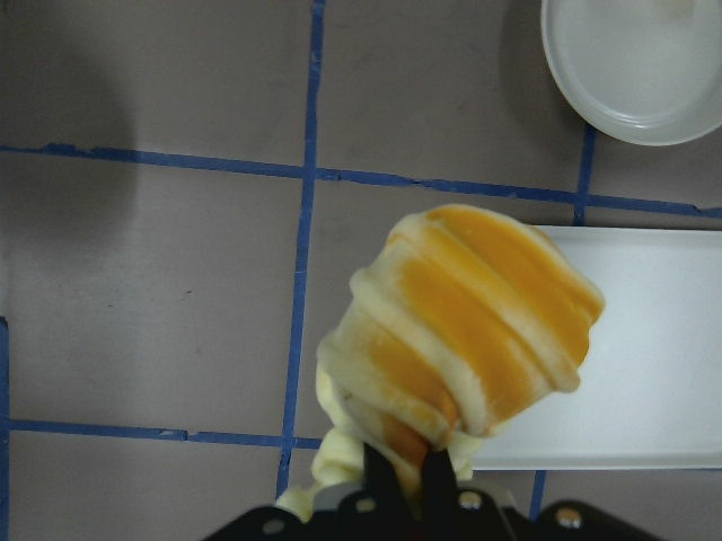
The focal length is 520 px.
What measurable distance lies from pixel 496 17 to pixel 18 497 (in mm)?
589

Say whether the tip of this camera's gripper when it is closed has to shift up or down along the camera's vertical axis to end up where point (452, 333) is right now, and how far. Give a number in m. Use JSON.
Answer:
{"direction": "up", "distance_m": 0.041}

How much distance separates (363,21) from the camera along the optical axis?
1.405 feet

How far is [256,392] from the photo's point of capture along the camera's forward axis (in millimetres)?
465

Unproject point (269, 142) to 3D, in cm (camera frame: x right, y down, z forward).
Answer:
(-7.8, -10.7, 43.6)

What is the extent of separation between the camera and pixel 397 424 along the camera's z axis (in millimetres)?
136

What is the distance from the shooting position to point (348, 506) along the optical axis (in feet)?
0.371

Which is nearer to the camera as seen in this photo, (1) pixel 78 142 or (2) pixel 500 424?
(2) pixel 500 424

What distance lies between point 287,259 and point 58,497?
0.297 m

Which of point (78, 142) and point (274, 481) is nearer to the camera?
point (78, 142)

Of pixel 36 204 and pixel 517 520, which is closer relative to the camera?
pixel 517 520

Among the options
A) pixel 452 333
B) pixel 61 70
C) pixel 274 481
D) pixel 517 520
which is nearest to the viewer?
pixel 517 520

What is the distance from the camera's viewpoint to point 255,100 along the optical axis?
43.1 cm

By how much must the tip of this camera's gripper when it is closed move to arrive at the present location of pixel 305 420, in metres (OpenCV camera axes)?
(-0.064, 0.078, 0.311)

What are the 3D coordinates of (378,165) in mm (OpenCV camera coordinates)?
(13, -89, 445)

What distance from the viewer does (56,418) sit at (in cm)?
45.7

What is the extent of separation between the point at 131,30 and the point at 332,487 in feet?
1.358

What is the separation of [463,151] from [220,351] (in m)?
0.271

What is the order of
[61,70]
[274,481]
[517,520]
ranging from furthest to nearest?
[274,481] → [61,70] → [517,520]

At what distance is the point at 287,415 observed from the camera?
46.9 centimetres

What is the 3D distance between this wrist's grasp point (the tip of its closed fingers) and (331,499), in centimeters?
3.8

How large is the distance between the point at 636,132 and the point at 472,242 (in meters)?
0.377

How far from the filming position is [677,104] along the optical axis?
0.448m

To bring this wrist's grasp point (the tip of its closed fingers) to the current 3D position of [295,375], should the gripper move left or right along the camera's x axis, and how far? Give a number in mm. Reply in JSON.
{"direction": "left", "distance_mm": 72}

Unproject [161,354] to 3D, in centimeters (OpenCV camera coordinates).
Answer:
(-17.5, 7.3, 45.5)

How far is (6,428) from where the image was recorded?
0.455 metres

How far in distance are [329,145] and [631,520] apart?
454 mm
